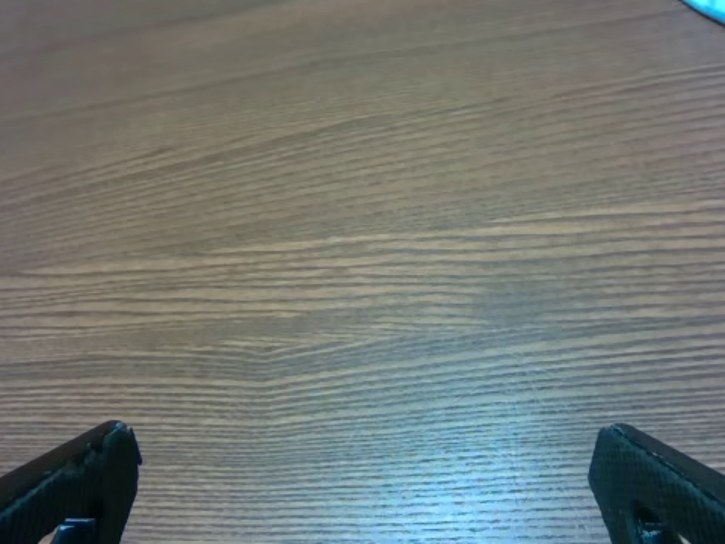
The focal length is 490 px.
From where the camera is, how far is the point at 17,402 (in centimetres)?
26.6

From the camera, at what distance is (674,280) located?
23.3 centimetres

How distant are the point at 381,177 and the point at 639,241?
0.156 m

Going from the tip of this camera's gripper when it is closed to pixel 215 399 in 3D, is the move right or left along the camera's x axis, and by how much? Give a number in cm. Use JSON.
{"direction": "left", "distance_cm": 7.3}

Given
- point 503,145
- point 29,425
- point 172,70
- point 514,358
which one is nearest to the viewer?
point 514,358

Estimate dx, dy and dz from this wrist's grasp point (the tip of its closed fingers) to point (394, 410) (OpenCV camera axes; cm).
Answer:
(1.5, 2.8, 12.6)

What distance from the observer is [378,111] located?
0.372 m

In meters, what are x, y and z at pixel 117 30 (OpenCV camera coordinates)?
(-0.291, -0.286, 0.577)

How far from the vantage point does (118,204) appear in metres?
0.363

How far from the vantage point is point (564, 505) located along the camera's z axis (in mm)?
184

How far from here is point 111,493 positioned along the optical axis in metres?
0.086

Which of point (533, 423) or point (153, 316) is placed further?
point (153, 316)

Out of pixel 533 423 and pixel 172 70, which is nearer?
pixel 533 423

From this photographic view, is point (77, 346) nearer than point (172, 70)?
Yes

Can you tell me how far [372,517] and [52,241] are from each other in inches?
11.84

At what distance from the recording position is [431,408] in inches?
8.59

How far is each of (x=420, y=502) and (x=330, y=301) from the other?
4.43 inches

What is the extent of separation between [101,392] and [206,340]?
0.060m

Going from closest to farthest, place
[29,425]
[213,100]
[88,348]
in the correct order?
[29,425]
[88,348]
[213,100]

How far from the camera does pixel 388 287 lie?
26.5 cm

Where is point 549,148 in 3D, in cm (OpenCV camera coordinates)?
(11.8, -7.8, 30.8)

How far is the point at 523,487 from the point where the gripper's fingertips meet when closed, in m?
0.125

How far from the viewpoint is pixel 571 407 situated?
206mm

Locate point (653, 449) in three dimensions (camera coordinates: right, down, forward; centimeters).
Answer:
(4.7, 2.9, 7.8)

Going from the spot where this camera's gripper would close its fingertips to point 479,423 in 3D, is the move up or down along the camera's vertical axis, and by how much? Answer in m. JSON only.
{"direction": "down", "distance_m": 0.031}

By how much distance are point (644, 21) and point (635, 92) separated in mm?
97

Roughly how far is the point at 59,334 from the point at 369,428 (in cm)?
20.1
